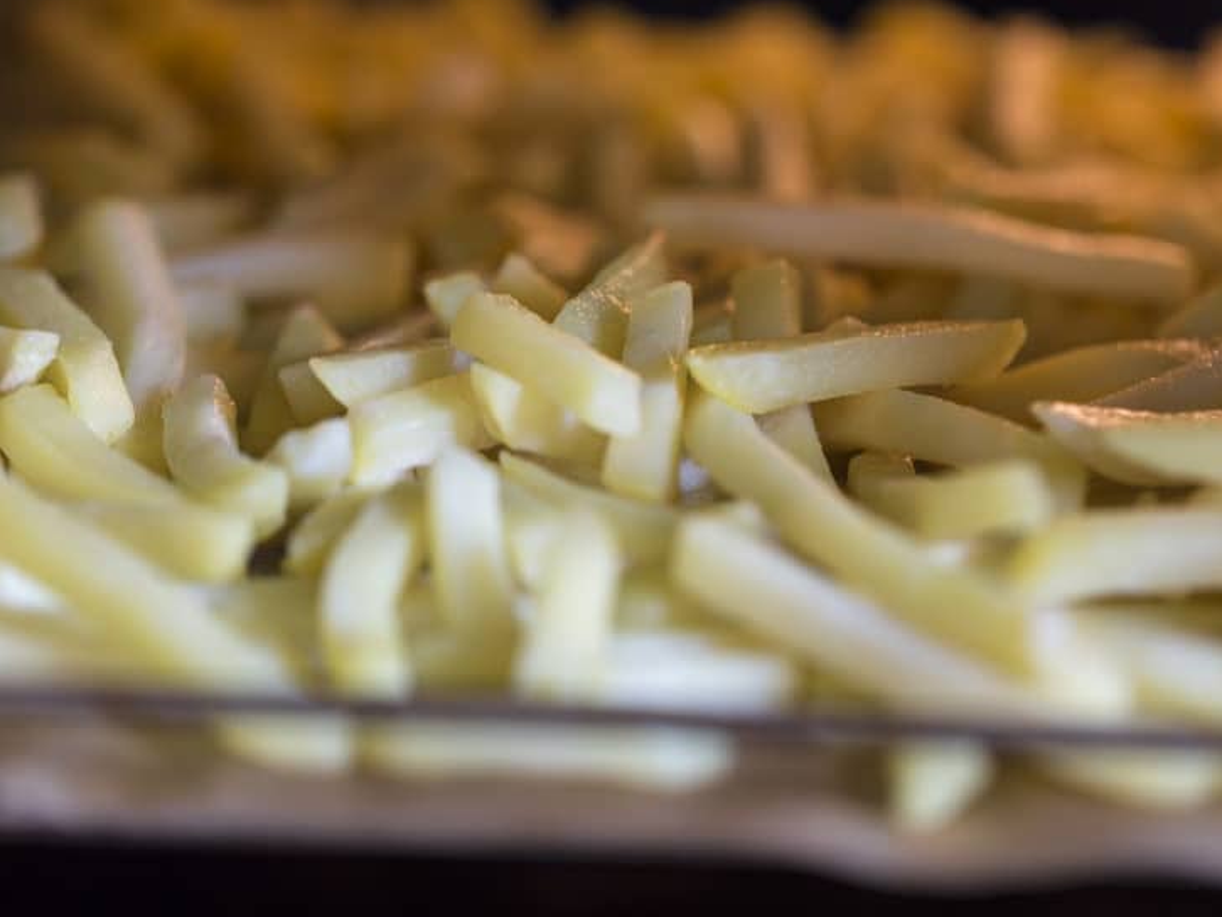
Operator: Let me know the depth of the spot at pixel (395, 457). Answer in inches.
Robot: approximately 11.9 in
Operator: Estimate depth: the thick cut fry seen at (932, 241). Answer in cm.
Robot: approximately 36.6 cm
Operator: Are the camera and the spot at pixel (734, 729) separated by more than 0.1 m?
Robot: yes
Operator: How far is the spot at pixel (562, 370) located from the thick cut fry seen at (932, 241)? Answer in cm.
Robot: approximately 8.5 cm
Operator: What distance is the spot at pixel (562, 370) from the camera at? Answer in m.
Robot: approximately 0.298 m
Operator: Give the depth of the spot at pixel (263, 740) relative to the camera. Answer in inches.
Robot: approximately 10.4 in
